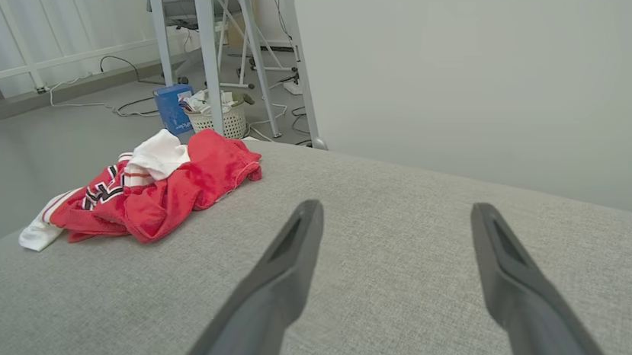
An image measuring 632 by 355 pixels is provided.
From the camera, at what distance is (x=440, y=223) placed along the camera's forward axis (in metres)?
0.339

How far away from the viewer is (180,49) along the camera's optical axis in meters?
3.258

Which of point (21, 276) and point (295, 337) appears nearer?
point (295, 337)

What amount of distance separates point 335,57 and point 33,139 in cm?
196.5

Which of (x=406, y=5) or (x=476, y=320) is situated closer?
(x=476, y=320)

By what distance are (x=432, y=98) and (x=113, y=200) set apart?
493mm

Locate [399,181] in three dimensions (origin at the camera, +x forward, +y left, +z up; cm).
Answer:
(43.1, -9.7, -0.5)

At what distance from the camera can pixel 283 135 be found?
165.8 cm

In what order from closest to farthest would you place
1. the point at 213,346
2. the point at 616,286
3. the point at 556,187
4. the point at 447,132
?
1. the point at 213,346
2. the point at 616,286
3. the point at 556,187
4. the point at 447,132

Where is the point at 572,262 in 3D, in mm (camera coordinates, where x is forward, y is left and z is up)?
(265, -200, -67)

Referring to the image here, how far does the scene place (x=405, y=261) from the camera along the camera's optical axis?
0.984ft

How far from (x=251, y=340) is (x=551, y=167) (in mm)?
607

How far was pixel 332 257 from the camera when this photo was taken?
0.323 metres

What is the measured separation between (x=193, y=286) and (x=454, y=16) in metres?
0.510

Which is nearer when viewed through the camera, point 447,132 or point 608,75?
point 608,75

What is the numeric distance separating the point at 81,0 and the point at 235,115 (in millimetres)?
1909

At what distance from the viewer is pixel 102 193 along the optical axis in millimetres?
421

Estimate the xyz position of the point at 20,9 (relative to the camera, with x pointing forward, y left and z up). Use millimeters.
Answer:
(2511, 1770, 1016)

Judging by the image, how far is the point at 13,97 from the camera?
262.8 cm

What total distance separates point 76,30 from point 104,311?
3025 millimetres

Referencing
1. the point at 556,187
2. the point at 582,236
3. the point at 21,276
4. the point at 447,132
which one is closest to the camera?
the point at 582,236

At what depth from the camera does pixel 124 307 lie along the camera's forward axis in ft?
1.075

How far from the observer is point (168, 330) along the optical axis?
0.294 meters
